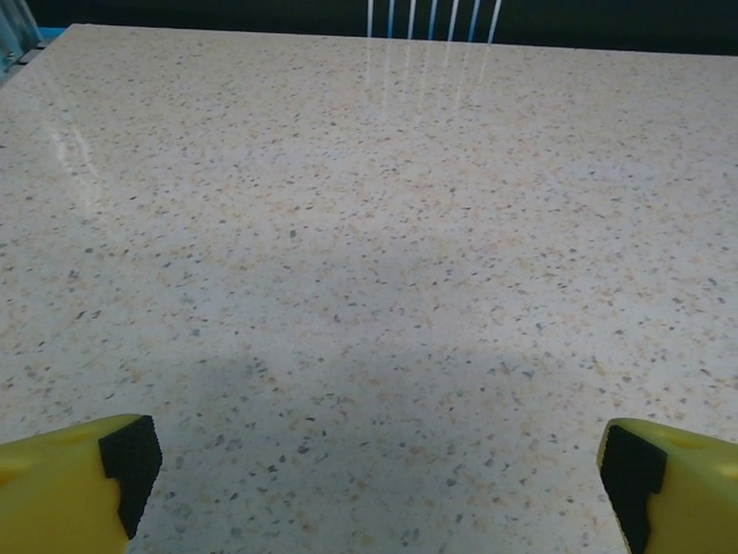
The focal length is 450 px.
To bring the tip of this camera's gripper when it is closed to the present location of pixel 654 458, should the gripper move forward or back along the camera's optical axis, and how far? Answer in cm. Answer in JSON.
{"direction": "back", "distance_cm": 1.7}

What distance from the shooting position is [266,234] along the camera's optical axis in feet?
0.753

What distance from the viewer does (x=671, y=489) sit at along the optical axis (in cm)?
7.2

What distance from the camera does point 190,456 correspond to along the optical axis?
0.516ft

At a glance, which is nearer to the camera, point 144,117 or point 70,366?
point 70,366

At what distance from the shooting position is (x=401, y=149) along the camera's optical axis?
28.3 centimetres

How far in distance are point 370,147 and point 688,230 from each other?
0.616 ft

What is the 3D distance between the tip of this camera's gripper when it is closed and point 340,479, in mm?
72

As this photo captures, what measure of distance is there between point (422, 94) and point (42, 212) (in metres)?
0.253

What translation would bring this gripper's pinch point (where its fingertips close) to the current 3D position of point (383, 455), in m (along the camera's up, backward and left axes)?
(-0.030, -0.068, -0.004)

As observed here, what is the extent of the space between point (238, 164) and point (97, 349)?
0.433 feet

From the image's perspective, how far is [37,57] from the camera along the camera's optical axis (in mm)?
344

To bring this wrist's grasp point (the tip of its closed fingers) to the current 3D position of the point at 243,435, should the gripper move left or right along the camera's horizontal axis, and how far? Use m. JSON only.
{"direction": "left", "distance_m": 0.047}

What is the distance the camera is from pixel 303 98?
31.8 centimetres

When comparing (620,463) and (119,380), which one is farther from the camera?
(119,380)

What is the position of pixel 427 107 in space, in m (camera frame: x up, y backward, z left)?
(0.119, -0.317, -0.041)

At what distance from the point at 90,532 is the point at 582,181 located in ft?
0.921

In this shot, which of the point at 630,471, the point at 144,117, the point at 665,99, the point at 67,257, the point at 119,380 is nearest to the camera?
the point at 630,471

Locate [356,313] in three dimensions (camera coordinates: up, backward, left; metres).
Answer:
(-0.016, -0.200, 0.005)

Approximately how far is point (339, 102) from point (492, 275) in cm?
17.8

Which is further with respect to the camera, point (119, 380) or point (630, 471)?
point (119, 380)

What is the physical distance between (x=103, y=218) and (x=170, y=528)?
161 mm

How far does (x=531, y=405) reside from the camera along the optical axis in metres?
0.175

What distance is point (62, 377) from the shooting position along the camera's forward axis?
17.4 centimetres

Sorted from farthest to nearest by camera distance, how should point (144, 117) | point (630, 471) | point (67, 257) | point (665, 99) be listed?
point (665, 99)
point (144, 117)
point (67, 257)
point (630, 471)

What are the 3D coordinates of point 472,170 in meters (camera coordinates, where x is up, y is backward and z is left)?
(0.064, -0.272, -0.063)

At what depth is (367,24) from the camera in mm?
401
